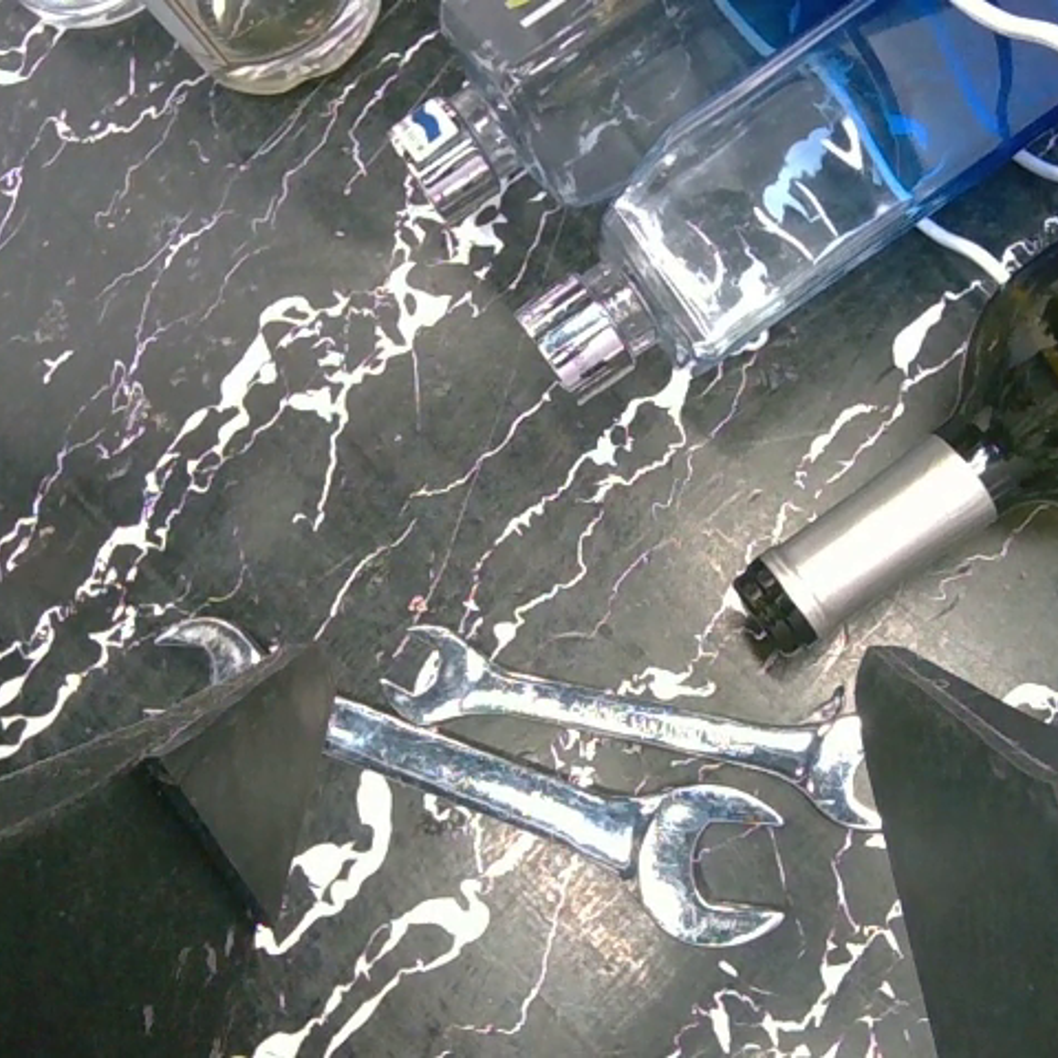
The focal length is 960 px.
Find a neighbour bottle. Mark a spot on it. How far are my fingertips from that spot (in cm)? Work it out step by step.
Where the fingertips would meet: pixel (591, 661), depth ≈ 14.9 cm
Neighbour bottle: pixel (805, 166), depth ≈ 25.6 cm
Forward = object depth - fingertip depth = 25.6 - 14.9 = 10.7 cm
Right of the fingertips ≈ 5.6 cm
Down from the fingertips ≈ -11.9 cm
Straight-line distance = √(forward² + right² + down²) = √(10.7² + 5.6² + (-11.9)²) = 17.0 cm
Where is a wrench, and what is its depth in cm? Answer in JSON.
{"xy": [631, 832], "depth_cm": 29.6}
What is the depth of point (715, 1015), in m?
0.28
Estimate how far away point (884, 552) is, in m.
0.25
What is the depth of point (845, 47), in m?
0.25
